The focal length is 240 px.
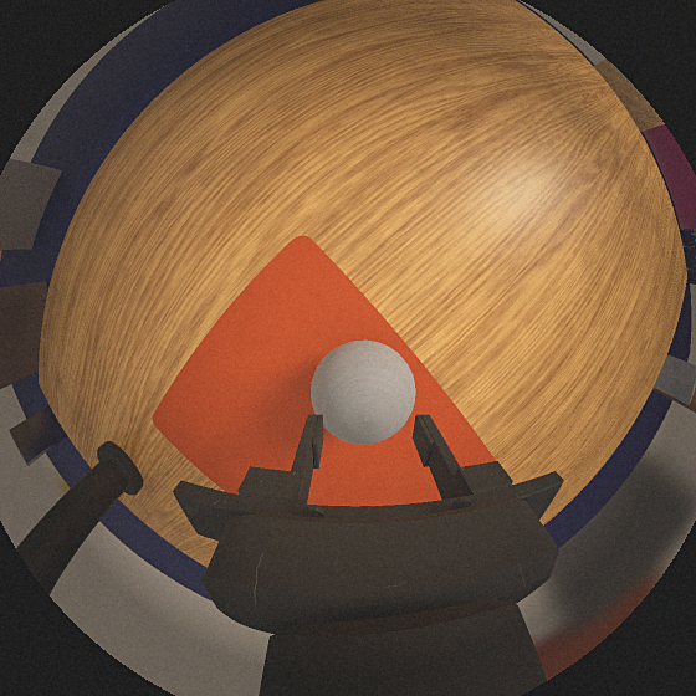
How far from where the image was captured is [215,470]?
8.28 inches

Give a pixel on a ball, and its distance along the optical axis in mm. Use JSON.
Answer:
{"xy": [363, 392], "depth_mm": 120}

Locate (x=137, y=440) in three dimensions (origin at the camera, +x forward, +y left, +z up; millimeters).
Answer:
(205, 264, -116)

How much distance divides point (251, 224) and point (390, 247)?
10.7 centimetres

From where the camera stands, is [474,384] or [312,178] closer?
[312,178]

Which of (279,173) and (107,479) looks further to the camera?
(107,479)

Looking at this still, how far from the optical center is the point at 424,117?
13.3 cm

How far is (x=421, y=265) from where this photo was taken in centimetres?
16.7

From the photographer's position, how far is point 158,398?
191 mm

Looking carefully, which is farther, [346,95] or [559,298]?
[559,298]

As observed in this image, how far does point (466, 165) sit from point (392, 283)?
128 millimetres

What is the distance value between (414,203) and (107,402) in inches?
15.79

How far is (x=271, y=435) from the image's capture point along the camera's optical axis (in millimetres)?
198

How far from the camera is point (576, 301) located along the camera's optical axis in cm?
17.2

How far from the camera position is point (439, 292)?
17.2 cm

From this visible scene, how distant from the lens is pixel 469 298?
0.173 metres

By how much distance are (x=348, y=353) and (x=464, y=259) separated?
0.395ft

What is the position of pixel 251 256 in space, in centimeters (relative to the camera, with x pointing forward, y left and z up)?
(16.3, 7.2, 6.9)
